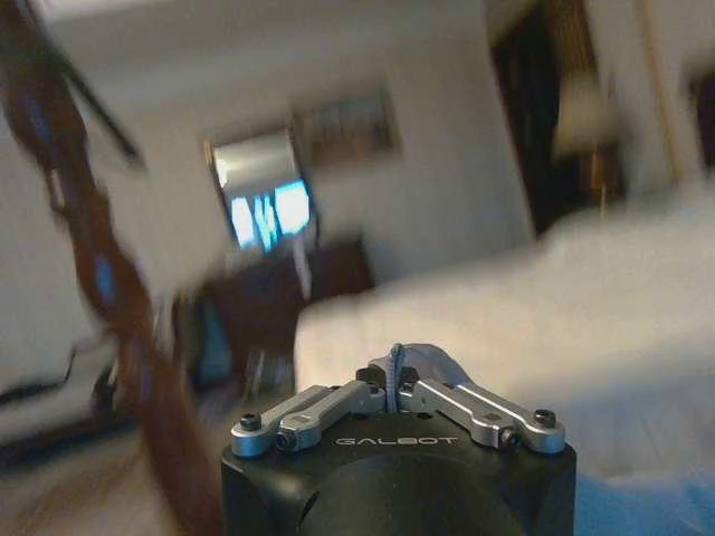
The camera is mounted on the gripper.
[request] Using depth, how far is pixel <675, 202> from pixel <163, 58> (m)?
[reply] around 3.352 m
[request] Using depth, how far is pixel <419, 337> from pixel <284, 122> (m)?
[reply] around 2.920 m
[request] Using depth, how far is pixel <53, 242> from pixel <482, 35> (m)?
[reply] around 3.882 m
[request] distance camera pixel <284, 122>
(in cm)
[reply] around 356.2 cm
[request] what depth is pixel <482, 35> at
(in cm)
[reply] around 375.4 cm
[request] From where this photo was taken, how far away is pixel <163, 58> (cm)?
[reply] around 321.9 cm
